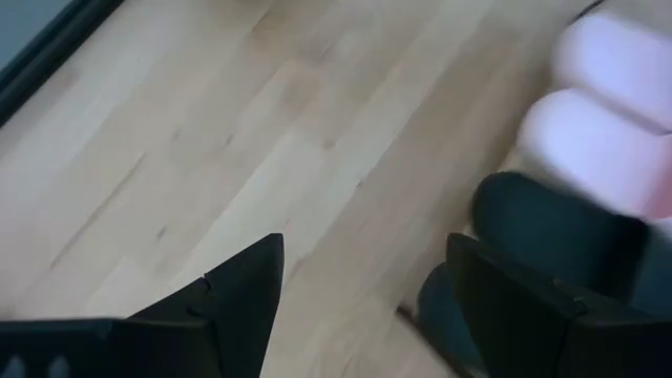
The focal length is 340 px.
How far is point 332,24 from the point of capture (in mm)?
366

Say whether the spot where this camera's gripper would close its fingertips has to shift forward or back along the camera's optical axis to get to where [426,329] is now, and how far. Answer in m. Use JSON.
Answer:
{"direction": "forward", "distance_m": 0.178}

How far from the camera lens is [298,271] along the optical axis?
1.111ft

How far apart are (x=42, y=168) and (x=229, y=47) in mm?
210

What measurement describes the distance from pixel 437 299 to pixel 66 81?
15.70 inches

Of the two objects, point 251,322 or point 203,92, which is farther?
point 203,92

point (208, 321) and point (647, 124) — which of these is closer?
point (208, 321)

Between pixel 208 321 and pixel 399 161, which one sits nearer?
pixel 208 321

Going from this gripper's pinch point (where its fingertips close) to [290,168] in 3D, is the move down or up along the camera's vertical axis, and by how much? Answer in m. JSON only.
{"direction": "up", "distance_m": 0.044}

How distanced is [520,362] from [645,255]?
29.6 cm

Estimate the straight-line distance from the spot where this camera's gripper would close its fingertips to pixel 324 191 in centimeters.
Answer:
24.1

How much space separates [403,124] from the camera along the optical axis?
1.206 feet

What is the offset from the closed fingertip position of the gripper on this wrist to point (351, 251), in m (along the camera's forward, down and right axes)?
(0.238, 0.041, 0.003)

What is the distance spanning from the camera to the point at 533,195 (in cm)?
29.8

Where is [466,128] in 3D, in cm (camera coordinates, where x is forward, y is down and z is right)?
(37.8, -7.1, 14.2)

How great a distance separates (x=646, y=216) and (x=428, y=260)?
0.642ft

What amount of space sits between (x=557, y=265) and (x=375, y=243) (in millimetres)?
164

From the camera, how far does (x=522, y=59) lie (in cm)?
39.5

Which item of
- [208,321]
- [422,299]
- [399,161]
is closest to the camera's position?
[208,321]

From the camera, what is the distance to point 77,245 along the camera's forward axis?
313 millimetres

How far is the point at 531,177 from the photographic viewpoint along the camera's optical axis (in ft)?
0.985

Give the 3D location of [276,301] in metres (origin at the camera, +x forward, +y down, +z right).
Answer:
(0.096, 0.031, -0.018)

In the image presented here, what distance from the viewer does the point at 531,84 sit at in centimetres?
39.4

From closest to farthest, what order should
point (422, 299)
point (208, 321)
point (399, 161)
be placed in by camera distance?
point (208, 321) < point (422, 299) < point (399, 161)

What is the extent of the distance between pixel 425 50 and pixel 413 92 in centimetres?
5.2

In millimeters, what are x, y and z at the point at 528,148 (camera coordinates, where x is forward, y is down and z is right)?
(311, -41, 175)

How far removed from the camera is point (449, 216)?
0.365 meters
